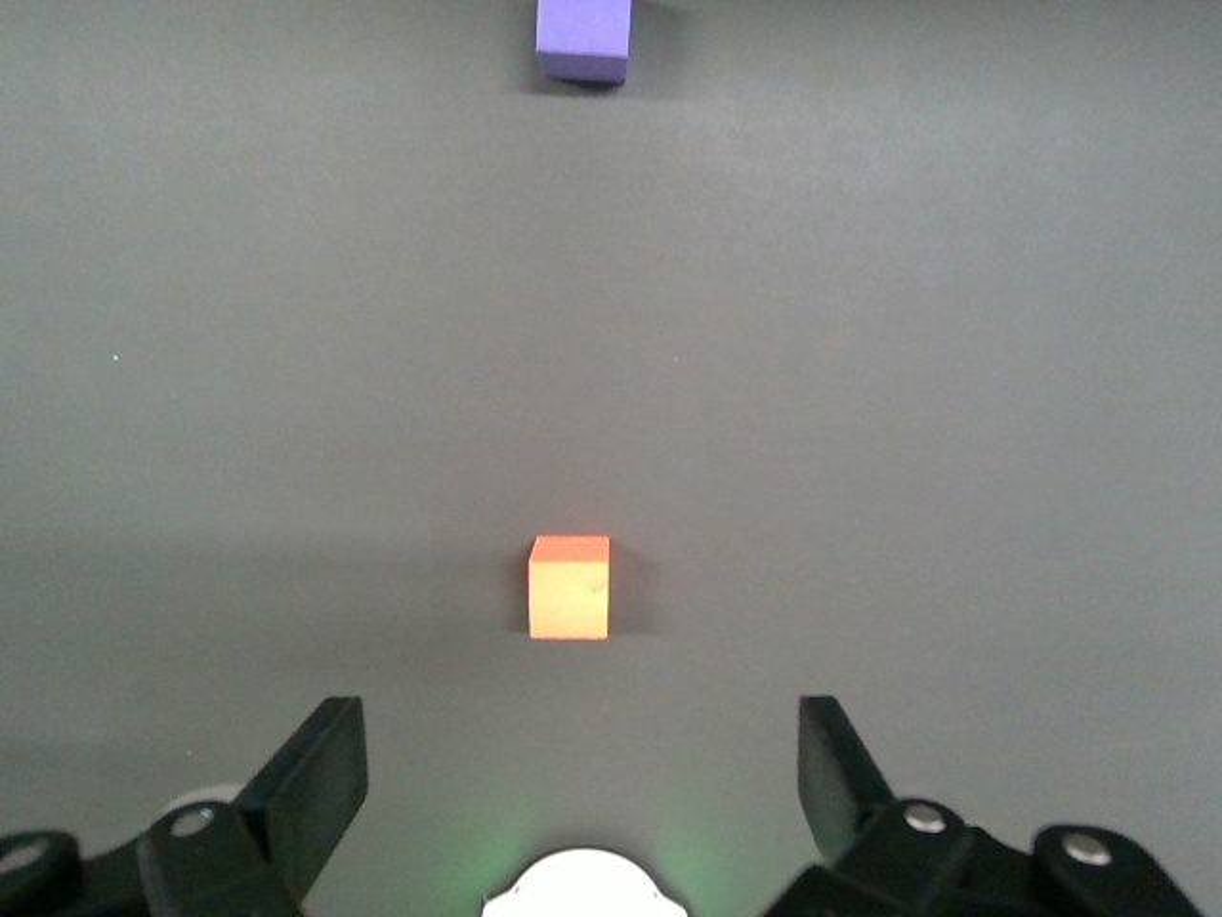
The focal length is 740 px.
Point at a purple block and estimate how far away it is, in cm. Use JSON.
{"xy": [579, 33], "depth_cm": 48.0}
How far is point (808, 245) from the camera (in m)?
0.565
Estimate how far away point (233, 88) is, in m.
0.540
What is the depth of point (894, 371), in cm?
58.6
